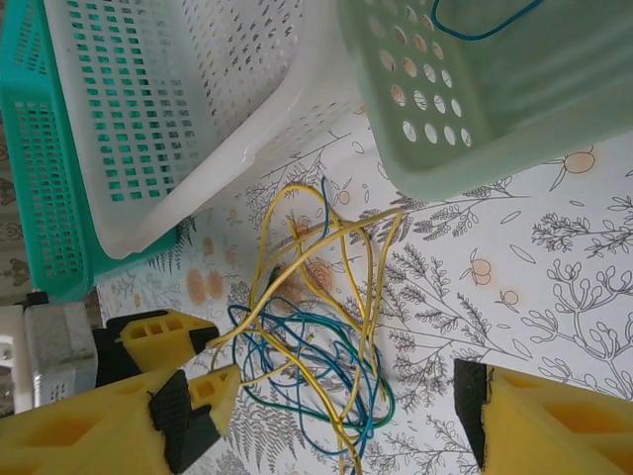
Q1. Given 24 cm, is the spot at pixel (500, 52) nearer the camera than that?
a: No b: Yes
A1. b: Yes

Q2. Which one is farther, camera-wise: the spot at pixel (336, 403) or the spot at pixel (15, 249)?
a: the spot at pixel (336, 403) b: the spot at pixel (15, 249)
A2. b: the spot at pixel (15, 249)

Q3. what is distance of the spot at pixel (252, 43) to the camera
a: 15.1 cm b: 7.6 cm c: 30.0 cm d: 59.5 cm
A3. c: 30.0 cm

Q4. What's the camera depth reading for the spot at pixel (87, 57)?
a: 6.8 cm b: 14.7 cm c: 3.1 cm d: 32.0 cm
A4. d: 32.0 cm

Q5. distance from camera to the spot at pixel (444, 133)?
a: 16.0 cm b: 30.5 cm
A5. a: 16.0 cm

